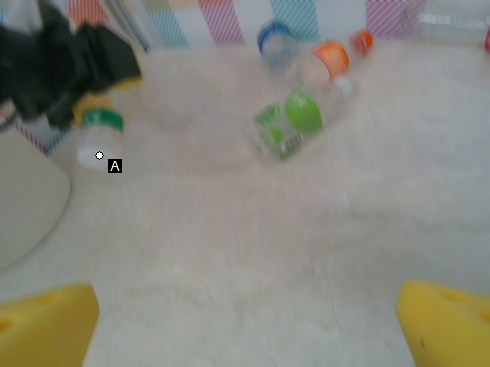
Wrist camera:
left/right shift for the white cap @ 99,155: 134 millimeters left
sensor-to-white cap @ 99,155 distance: 278 millimeters
